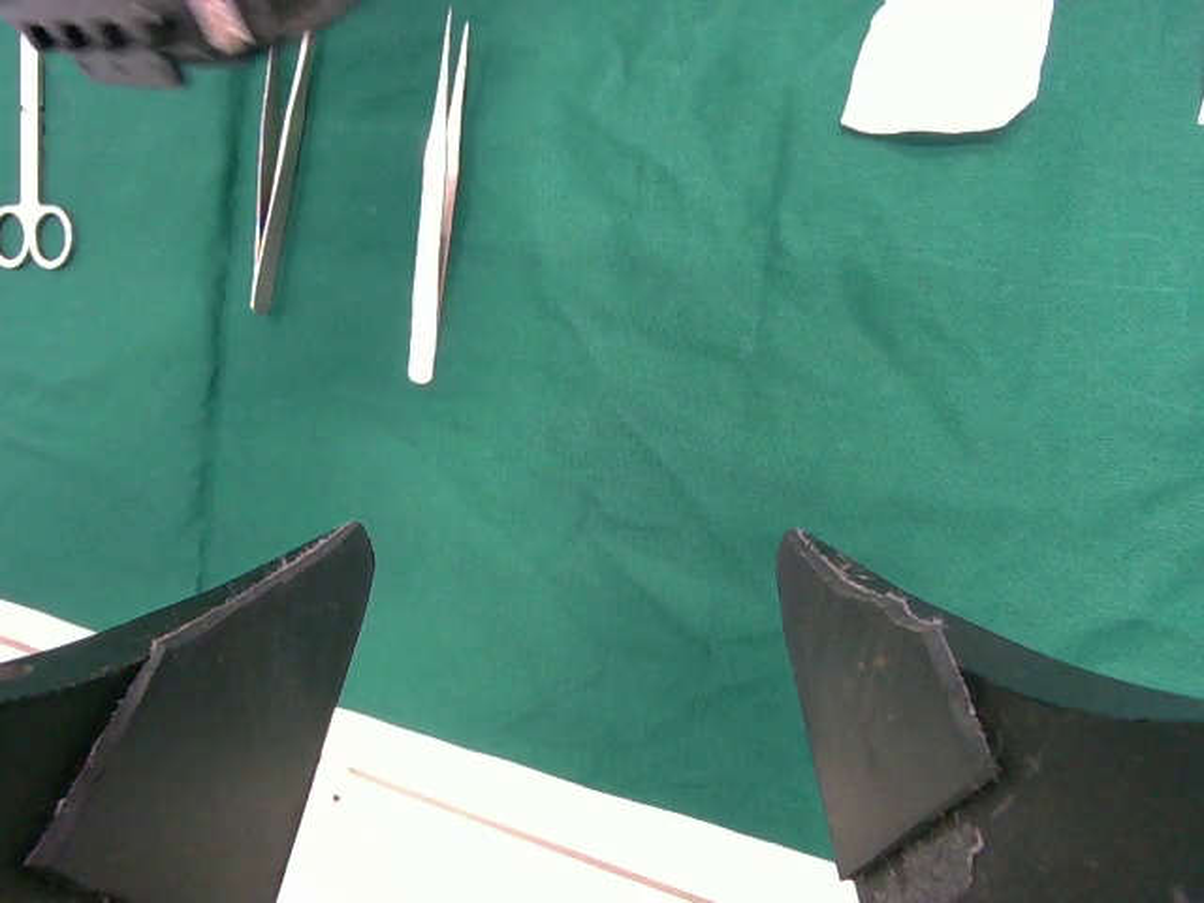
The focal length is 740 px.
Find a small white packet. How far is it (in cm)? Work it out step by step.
Pixel: (947, 66)
Edge pixels: (855, 67), (1041, 67)
Span in the image = 1041 - 855 = 186 px
Actual span ≈ 5.1 cm
Distance from the camera = focal length · actual span / span in the image = 740 · 5.1 / 186 = 20.3 cm
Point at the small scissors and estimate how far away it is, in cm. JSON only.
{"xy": [27, 211], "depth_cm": 34.2}
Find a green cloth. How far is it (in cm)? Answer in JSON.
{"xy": [742, 320], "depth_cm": 24.5}
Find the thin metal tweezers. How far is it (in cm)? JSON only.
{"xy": [277, 132], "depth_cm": 29.7}
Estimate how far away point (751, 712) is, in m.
0.252
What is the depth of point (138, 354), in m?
0.327
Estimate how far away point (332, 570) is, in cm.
13.0
